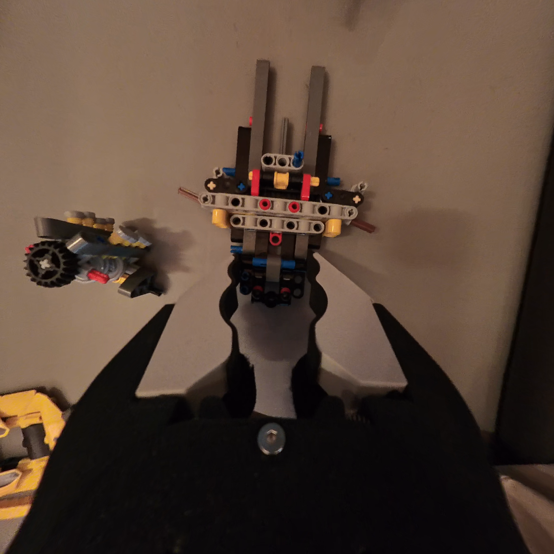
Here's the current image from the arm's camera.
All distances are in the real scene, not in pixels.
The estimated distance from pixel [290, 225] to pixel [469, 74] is 15 cm.
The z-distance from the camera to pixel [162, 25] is 15 cm.
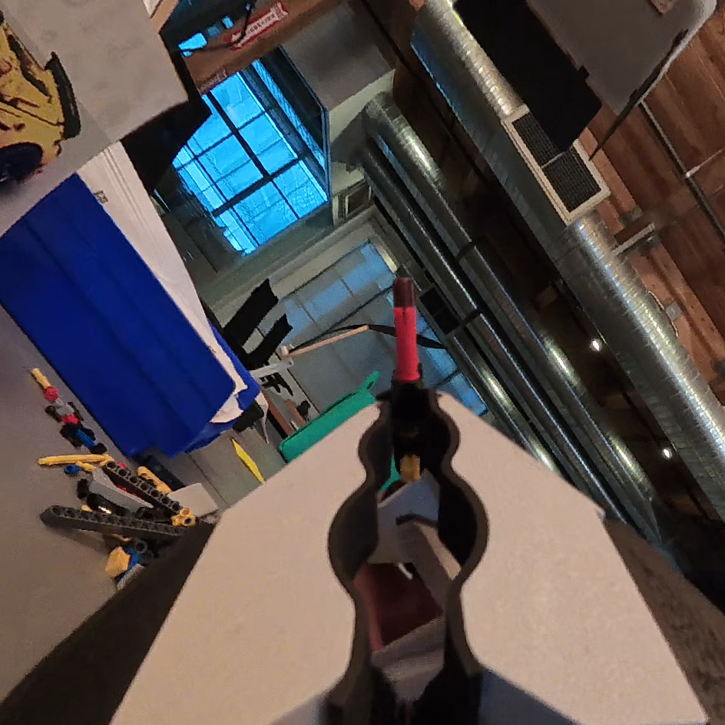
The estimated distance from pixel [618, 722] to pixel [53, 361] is 50 cm.
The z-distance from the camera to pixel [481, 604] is 8 cm.
